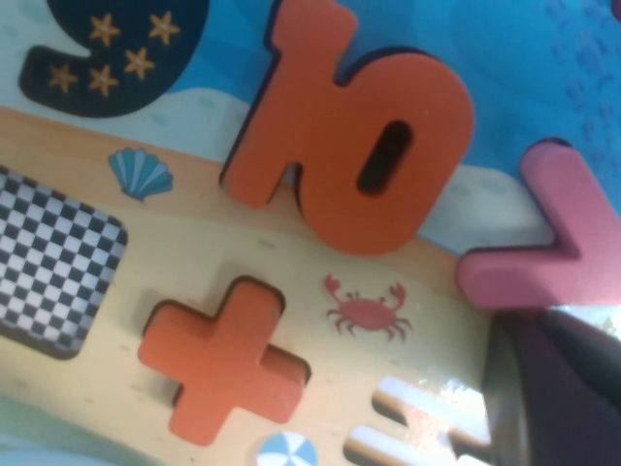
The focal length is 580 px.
(1) How far does the spot at (413,425) sit from the spot at (325,327) (millimeters)? A rough figure will do.
Solution: About 32mm.
(2) How far does the spot at (336,165) sit from the spot at (477,146) (millimeters)? A rough figure will do.
Solution: About 29mm.
(3) How far does the spot at (615,187) sit from the spot at (102,130) (millimeters)? A rough figure will do.
Solution: About 103mm.
(4) quick q: the spot at (413,425) under 70mm from the cam?
Solution: No.
(5) Determine whether the spot at (441,412) is located at a distance greater than 90mm from the camera.
Solution: Yes.
(6) Camera-to-spot at (336,165) range (millimeters)? A rough figure will do.
Solution: About 115mm.
